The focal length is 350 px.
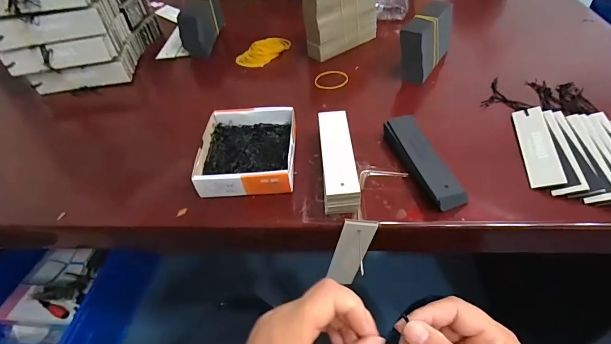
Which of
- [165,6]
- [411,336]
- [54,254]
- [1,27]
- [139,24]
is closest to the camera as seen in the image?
[411,336]

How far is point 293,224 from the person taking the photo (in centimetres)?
34.3

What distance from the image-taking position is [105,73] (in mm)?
527

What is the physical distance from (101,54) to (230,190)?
1.010 feet

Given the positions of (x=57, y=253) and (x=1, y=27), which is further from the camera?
(x=57, y=253)

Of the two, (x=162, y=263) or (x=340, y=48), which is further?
(x=162, y=263)

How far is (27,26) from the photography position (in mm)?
460

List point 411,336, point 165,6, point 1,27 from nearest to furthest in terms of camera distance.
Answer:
point 411,336 → point 1,27 → point 165,6

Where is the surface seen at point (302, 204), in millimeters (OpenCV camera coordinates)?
(-2, 33, 356)

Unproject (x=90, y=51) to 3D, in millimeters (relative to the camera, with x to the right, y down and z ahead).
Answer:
(-293, -167, 499)

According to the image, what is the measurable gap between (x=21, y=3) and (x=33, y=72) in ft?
0.296

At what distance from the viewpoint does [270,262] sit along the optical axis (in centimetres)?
114.0

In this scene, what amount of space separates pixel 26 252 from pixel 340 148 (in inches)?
40.55

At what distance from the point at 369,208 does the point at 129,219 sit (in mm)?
459

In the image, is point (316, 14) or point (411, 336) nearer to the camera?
point (411, 336)

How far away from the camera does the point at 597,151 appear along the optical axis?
35.0cm

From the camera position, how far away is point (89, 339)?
0.889 metres

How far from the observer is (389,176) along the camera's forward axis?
375 mm

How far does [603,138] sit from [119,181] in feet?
2.245

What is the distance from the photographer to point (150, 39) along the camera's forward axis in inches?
24.63

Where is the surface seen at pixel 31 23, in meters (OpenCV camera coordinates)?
(-0.341, -0.187, 0.458)

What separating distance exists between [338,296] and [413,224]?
138 millimetres

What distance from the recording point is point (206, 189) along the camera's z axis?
1.193ft
